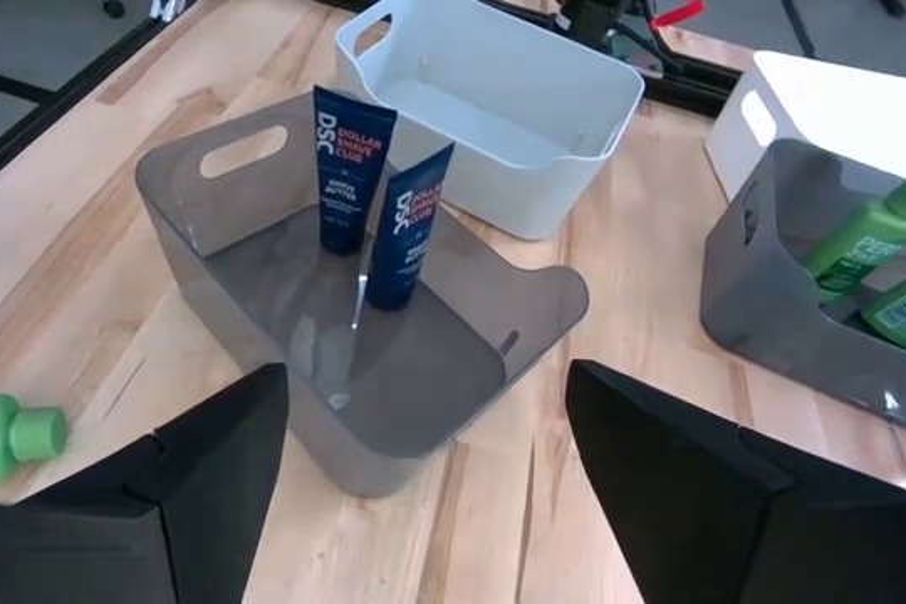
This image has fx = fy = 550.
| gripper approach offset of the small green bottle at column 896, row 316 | 240 millimeters |
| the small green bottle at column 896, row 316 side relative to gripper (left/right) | Right |
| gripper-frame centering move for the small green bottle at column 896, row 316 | Right 330 millimeters, down 84 millimeters |
